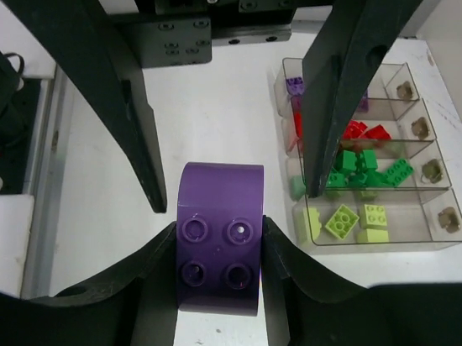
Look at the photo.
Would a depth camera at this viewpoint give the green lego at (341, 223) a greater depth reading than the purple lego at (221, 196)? yes
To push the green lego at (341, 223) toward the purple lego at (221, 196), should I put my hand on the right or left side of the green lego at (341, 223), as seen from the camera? right
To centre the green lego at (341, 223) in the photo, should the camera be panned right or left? right
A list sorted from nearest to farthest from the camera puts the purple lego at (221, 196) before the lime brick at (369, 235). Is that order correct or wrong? correct
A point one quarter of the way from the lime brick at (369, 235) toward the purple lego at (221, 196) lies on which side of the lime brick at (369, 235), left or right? left
